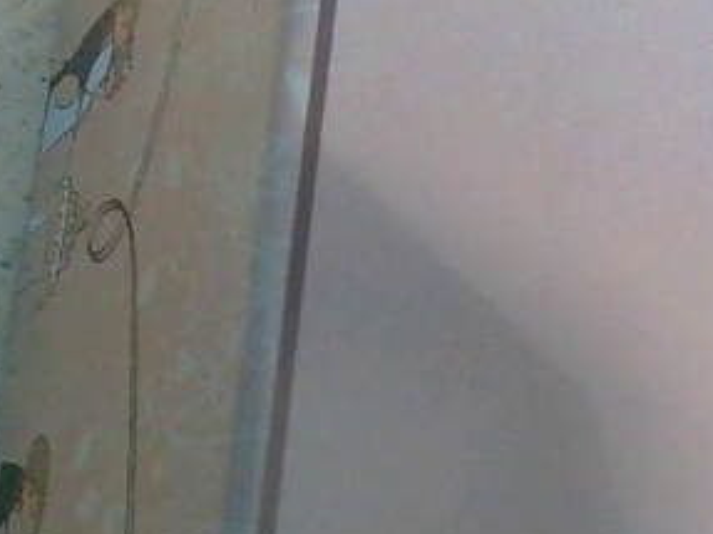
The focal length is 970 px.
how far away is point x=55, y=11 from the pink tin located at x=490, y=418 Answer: 10.7cm
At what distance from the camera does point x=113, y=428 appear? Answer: 9.6cm
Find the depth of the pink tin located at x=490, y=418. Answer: 8.8cm
